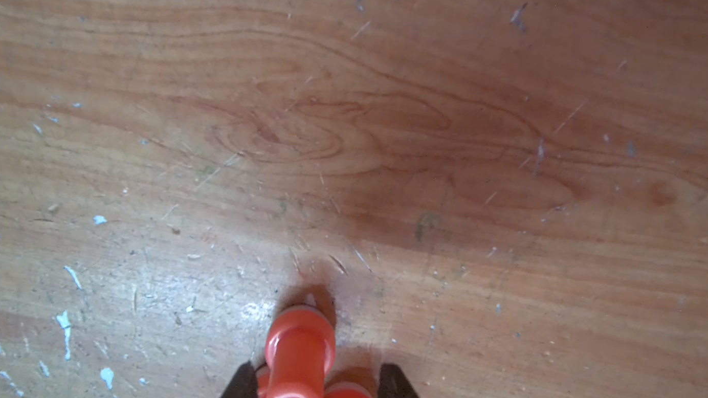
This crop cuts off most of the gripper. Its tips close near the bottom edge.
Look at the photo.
Q1. Give me the fingertip distance to the orange-red plastic knob-handled stamp at [300, 350]. In inches, please.
A1. ~0.9 in

